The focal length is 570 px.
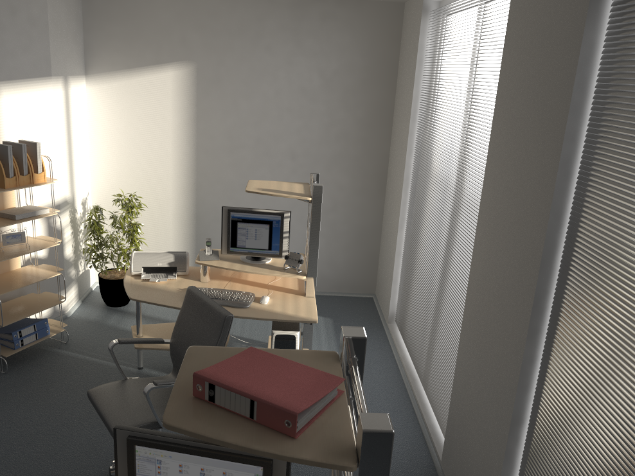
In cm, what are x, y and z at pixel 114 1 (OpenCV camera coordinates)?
(-188, -219, 527)

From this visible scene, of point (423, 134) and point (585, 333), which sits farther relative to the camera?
point (423, 134)

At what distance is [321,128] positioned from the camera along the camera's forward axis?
5688 mm

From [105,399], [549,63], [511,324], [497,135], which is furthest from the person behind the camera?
[105,399]

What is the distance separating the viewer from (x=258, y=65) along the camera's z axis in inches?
216

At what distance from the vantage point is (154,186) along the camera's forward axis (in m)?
5.77

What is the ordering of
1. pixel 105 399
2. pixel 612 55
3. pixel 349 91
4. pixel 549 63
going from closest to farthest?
pixel 612 55, pixel 549 63, pixel 105 399, pixel 349 91

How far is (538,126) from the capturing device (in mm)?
2413

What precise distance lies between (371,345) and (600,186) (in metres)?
3.31

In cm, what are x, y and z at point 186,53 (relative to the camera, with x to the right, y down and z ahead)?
(-125, -176, 543)

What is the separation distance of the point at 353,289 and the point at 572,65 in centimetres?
426

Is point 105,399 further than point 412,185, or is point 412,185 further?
point 412,185

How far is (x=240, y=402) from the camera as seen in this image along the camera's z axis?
143cm

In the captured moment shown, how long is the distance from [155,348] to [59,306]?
107 centimetres

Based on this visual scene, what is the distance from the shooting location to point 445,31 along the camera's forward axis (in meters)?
4.27

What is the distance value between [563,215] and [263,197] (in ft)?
12.8

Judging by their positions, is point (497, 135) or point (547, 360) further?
point (497, 135)

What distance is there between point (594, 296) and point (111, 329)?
4187 millimetres

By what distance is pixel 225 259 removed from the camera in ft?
14.3

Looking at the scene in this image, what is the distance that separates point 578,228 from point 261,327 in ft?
11.8

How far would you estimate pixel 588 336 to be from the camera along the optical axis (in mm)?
2075

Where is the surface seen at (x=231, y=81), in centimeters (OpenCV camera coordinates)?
(-83, -151, 552)

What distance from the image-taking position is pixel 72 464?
3.37 meters
